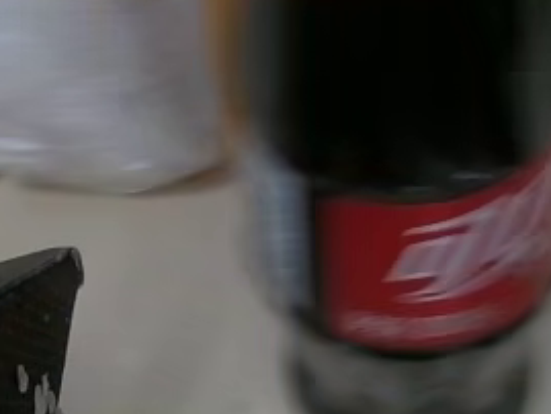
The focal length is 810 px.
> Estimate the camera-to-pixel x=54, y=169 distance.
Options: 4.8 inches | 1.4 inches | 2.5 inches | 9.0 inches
9.0 inches
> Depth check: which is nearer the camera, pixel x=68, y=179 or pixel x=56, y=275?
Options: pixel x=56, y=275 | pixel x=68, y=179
pixel x=56, y=275
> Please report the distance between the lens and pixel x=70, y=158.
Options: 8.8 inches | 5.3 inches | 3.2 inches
8.8 inches
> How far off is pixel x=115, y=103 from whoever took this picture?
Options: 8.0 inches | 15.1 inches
8.0 inches
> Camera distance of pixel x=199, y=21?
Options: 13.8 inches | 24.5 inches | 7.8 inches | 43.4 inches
7.8 inches
